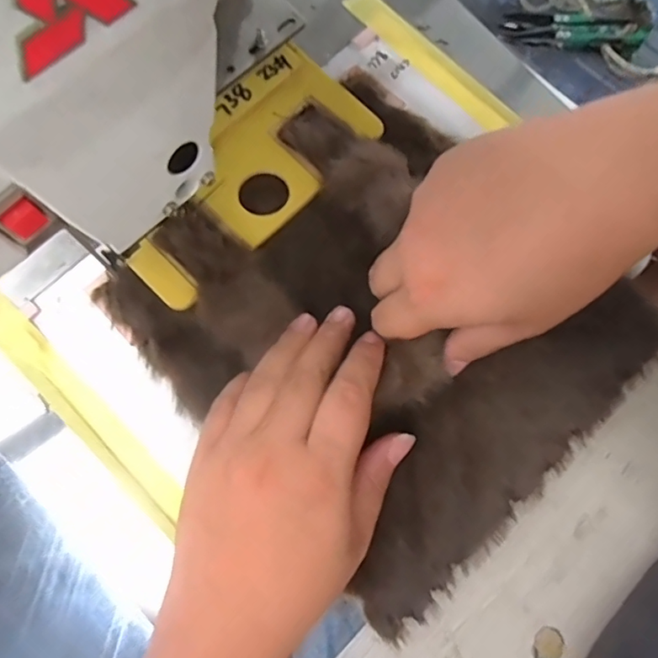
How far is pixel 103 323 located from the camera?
319 millimetres

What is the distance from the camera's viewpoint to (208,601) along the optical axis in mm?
223

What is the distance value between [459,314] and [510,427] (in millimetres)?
110

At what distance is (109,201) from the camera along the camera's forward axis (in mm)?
220

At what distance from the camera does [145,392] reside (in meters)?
0.311

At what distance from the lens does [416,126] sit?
354 mm

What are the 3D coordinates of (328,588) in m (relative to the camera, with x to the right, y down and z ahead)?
(0.000, 0.114, 0.223)

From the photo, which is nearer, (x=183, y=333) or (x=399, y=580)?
(x=399, y=580)

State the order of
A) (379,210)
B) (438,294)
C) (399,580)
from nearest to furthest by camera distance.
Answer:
1. (438,294)
2. (399,580)
3. (379,210)

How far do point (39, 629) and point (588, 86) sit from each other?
0.497 meters

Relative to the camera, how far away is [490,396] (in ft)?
0.988

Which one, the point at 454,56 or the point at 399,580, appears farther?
the point at 454,56

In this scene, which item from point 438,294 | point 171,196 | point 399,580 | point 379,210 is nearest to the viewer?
point 438,294

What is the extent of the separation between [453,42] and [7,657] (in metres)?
0.484

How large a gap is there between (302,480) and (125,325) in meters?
0.159

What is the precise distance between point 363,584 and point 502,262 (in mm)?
182

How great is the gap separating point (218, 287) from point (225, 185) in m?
0.072

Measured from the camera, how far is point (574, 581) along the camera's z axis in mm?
308

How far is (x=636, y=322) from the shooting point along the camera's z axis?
0.316m

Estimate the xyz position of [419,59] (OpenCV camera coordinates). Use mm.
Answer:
(66, -196, 381)

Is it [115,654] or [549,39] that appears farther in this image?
[549,39]

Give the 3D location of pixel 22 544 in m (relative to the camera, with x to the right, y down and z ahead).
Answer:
(-0.176, 0.124, 0.293)

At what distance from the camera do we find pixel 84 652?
0.281 metres
